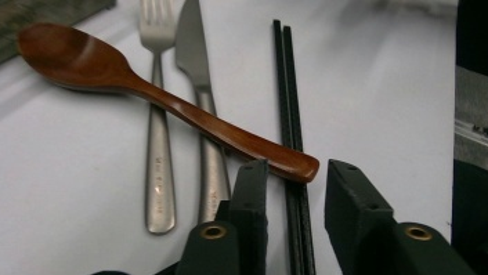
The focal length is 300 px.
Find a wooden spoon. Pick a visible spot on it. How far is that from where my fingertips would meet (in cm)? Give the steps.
Where the fingertips would meet: at (296, 185), depth ~ 11.4 cm
Wooden spoon: at (149, 89), depth ~ 16.0 cm
Ahead = object depth - fingertip depth = 16.0 - 11.4 = 4.6 cm
Right of the fingertips ~ -7.4 cm
Down from the fingertips ~ -4.9 cm
Distance = sqrt(ahead**2 + right**2 + down**2) = sqrt(4.6**2 + (-7.4)**2 + (-4.9)**2) = 10.0 cm
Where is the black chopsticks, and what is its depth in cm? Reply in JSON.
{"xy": [289, 104], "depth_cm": 18.9}
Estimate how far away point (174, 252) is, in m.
0.127
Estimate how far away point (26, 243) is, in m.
0.120
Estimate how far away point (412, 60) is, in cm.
24.8
